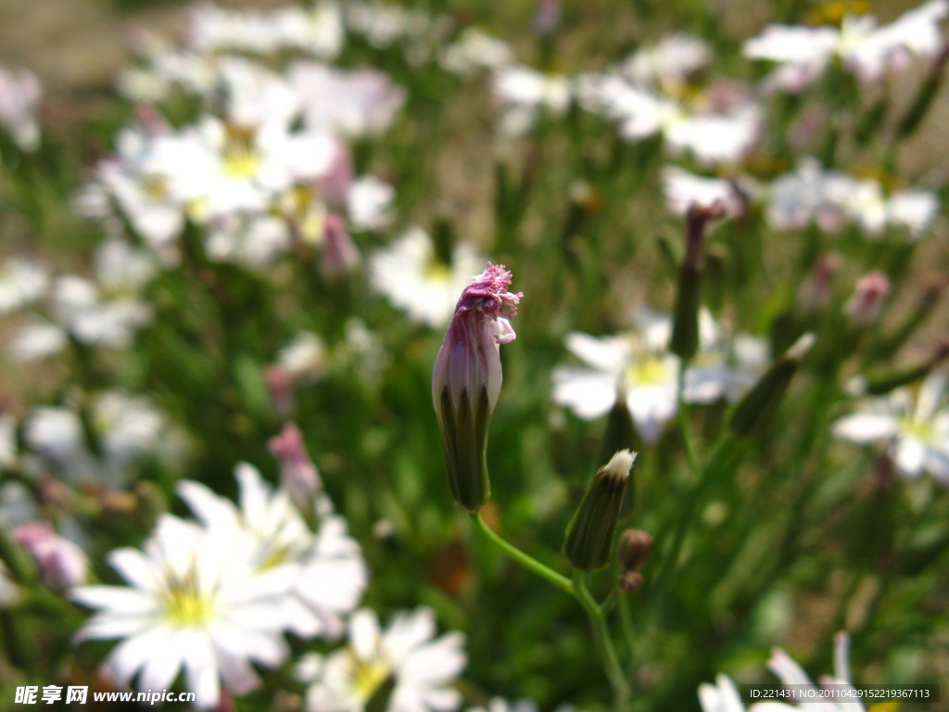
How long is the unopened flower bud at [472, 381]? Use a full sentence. The real-world length of the unopened flower bud at [472, 381] comes to approximately 1.6 cm.
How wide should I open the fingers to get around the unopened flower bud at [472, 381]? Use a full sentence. The real-world width of the unopened flower bud at [472, 381] is close to 0.4 cm.
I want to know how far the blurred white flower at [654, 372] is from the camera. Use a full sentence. The blurred white flower at [654, 372] lies at roughly 11.9 cm from the camera.
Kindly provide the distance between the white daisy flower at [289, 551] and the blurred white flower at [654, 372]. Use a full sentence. The distance separating the white daisy flower at [289, 551] and the blurred white flower at [654, 372] is roughly 4.0 cm.
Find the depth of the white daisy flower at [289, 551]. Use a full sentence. The white daisy flower at [289, 551] lies at roughly 10.8 cm from the camera.
